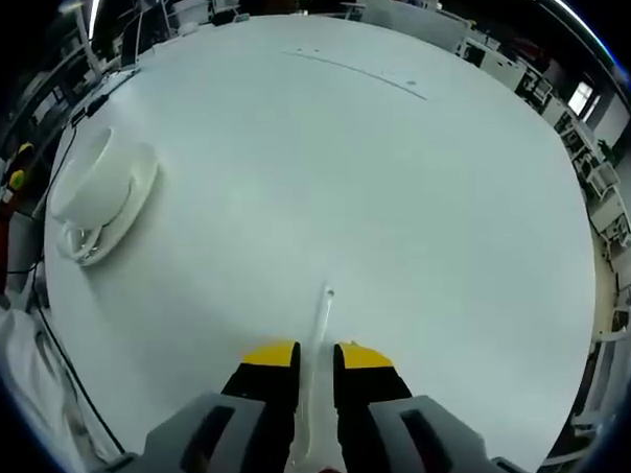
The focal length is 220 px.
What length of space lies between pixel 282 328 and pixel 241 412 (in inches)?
3.15

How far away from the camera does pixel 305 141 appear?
19.6 centimetres

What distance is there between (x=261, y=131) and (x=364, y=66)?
25.0 centimetres

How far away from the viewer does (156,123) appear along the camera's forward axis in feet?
0.750

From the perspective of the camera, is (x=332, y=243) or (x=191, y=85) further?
(x=191, y=85)

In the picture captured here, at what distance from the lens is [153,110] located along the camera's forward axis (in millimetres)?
251

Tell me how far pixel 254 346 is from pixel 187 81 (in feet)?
1.467

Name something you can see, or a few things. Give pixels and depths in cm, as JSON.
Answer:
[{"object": "white table", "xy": [394, 217], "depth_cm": 16.2}]

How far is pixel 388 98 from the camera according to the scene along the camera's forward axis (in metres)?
0.241

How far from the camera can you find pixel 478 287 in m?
0.137

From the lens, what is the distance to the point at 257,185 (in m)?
0.173

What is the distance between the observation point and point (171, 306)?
0.426ft

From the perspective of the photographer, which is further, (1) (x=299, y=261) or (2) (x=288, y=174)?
(2) (x=288, y=174)

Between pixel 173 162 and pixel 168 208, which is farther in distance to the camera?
pixel 173 162

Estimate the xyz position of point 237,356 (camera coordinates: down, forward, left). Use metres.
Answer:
(0.076, 0.119, 0.049)

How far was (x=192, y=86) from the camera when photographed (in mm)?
274

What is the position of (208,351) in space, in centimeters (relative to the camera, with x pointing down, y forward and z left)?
(7.5, 11.9, 7.1)

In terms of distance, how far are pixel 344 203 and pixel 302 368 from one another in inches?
4.73
